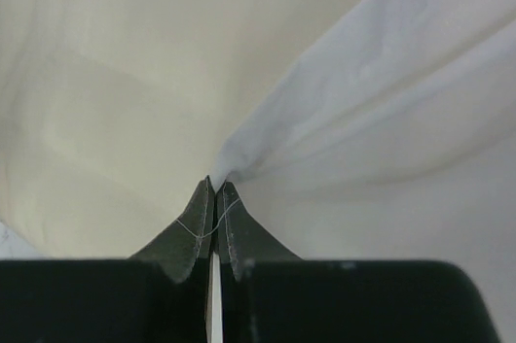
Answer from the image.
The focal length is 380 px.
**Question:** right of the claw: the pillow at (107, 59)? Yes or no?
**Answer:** No.

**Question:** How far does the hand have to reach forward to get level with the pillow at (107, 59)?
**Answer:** About 9.6 centimetres.

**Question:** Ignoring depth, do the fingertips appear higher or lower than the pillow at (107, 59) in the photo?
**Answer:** Lower.

